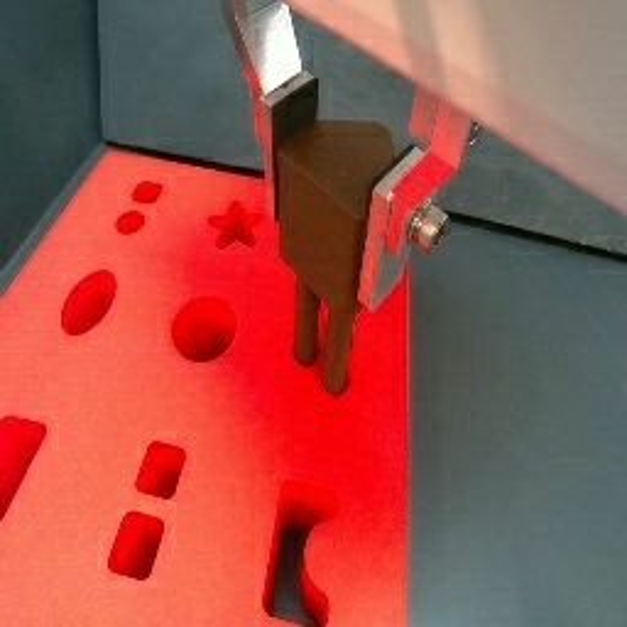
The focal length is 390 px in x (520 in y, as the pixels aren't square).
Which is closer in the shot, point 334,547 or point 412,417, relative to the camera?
point 334,547

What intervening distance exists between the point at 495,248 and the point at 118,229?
0.304 metres

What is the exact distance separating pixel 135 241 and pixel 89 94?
0.201m

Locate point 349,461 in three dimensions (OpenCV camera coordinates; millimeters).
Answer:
(20, 51, 180)

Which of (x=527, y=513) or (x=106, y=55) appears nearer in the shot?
(x=527, y=513)

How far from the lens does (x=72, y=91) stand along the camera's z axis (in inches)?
13.68

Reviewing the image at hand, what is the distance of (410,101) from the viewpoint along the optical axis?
13.37 inches

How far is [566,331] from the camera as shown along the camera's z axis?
29.4cm

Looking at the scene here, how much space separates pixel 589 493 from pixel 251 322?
21.8cm

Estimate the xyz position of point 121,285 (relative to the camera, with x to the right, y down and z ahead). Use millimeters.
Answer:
(-109, -14, 225)

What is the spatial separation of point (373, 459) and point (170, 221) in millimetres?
172

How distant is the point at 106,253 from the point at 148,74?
0.189 m

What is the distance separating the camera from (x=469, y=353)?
0.278 metres

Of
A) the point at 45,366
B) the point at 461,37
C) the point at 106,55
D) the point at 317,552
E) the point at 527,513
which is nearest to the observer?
the point at 461,37

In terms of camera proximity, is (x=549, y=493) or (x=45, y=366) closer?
(x=45, y=366)

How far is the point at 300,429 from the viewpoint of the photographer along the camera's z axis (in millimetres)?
186

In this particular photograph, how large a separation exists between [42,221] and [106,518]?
0.791 ft

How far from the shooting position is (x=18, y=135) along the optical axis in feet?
0.982

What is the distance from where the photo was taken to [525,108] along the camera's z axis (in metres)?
0.064

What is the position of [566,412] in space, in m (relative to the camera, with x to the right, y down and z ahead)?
(0.177, 0.049, 0.258)

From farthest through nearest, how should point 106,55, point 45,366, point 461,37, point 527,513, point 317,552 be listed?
point 106,55, point 527,513, point 45,366, point 317,552, point 461,37

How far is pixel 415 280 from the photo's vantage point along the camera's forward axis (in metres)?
0.312

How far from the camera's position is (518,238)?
0.346 metres
